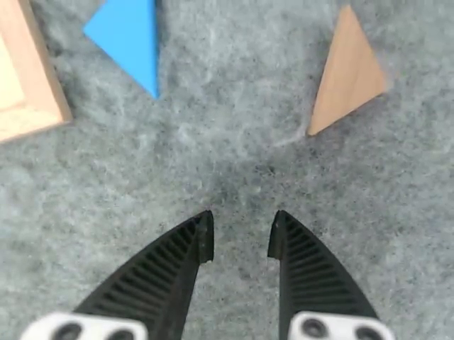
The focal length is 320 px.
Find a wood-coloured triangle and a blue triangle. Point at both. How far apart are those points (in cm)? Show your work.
Wood-coloured triangle: pixel (347, 71), depth ≈ 12.1 cm
Blue triangle: pixel (131, 39), depth ≈ 11.6 cm
Difference across the image ≈ 8.0 cm
Depth difference = 12.1 − 11.6 = 0.5 cm
Straight-line distance = √(difference across the image² + depth difference²) = √(8.0² + 0.5²) = 8.0 cm
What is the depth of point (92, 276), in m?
0.135
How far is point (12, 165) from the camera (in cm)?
12.6
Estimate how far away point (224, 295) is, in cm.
14.0
